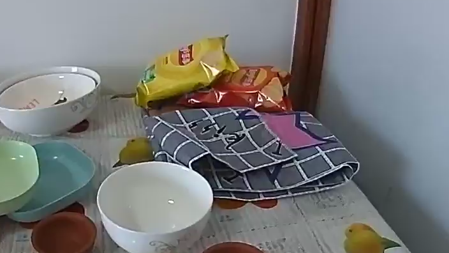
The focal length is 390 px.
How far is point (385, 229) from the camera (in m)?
0.466
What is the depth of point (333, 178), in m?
0.511
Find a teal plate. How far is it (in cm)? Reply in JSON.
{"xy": [66, 170], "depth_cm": 53.4}
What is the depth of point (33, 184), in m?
0.417
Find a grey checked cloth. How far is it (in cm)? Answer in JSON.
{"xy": [254, 155], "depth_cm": 54.1}
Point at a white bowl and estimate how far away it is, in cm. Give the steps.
Pixel: (155, 207)
Opposite edges: (98, 209), (210, 209)
Size in pixels = 210 - 98 = 112 px
Real size ≈ 11.8 cm
Depth = focal length * real size / size in pixels = 390 * 11.8 / 112 = 41.1 cm
